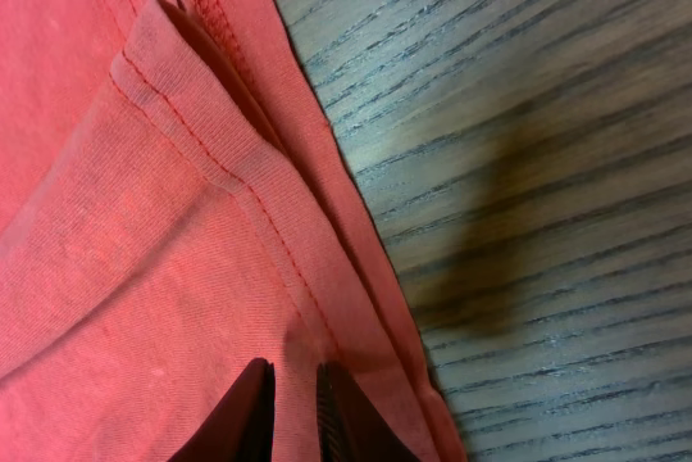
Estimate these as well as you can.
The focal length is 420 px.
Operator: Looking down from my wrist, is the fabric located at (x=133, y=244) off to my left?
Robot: yes
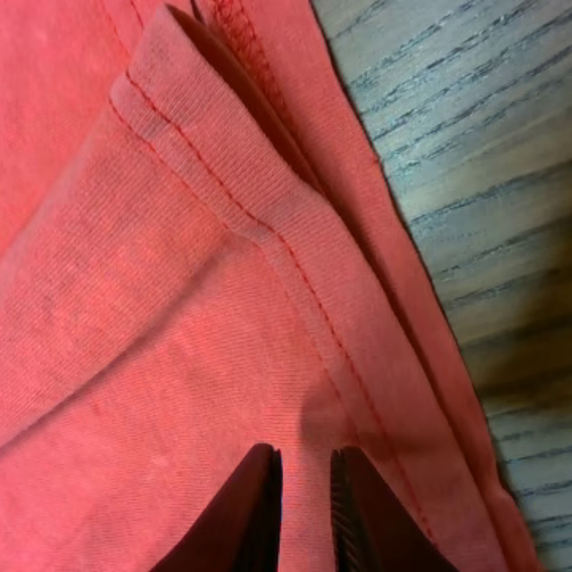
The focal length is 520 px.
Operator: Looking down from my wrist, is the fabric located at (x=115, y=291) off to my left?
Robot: yes
